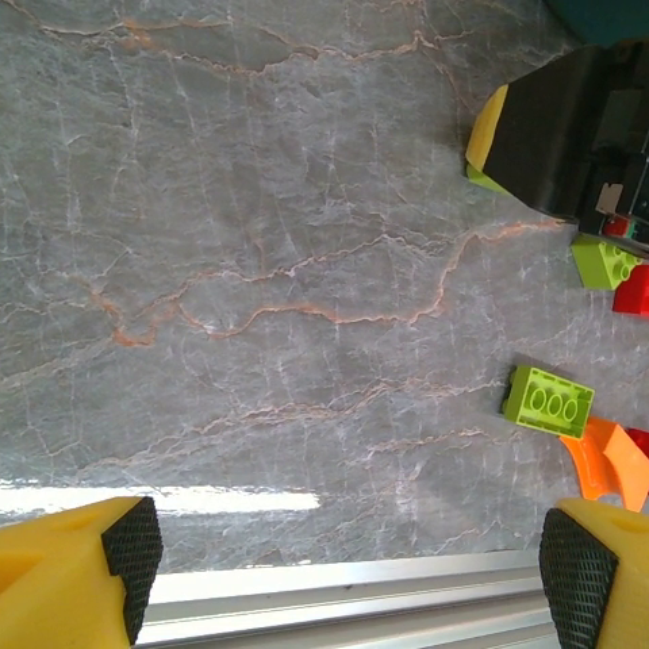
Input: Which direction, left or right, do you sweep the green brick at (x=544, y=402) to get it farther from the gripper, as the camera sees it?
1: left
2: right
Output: 2
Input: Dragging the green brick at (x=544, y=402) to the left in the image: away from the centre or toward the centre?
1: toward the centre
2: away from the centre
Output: 1
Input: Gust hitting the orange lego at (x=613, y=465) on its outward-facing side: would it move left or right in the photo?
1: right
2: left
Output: 2
